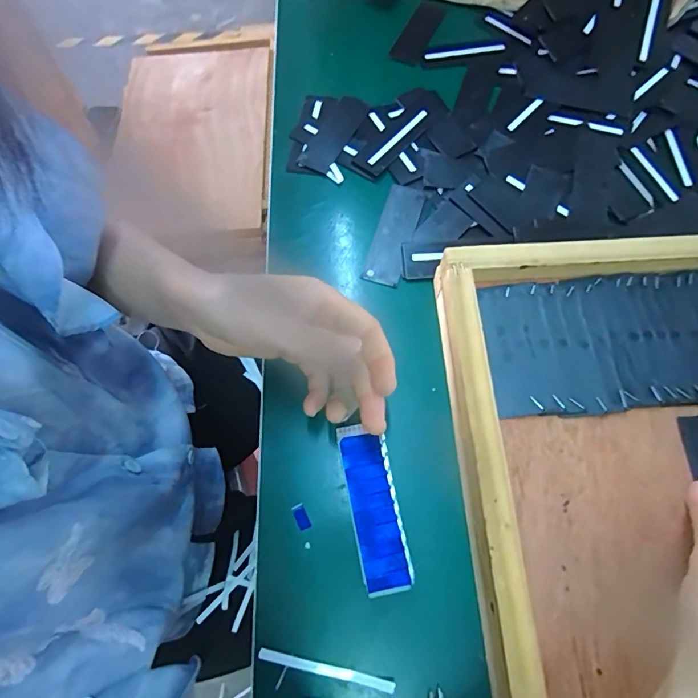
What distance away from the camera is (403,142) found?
0.397 metres

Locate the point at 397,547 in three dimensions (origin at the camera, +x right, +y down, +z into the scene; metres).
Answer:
(0.028, 0.115, 0.257)

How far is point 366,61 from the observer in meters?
0.448

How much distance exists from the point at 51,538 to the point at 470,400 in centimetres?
23.2

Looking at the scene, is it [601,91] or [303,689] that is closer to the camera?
[303,689]

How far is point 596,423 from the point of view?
0.278m

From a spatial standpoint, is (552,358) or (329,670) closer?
(329,670)

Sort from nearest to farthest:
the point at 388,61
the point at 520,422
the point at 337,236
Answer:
1. the point at 520,422
2. the point at 337,236
3. the point at 388,61

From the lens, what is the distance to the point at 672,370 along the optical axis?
0.932 ft

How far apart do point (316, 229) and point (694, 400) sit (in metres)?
0.301

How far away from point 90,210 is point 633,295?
35.6 cm

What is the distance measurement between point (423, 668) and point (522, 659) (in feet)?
0.207

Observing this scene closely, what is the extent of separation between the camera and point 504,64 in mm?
434

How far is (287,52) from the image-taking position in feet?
1.504

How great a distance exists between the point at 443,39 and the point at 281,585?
0.513 m

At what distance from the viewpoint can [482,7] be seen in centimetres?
46.3

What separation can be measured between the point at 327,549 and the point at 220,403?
418 mm

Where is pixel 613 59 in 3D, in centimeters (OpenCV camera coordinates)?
(24.8, -27.2, 41.5)

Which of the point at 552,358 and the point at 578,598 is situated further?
the point at 552,358

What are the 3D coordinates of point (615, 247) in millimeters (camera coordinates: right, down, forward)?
(183, -70, 304)

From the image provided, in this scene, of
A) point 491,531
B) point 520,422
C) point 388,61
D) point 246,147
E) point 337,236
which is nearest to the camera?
point 491,531

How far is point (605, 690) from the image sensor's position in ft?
0.735

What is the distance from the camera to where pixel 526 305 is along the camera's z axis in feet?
1.005
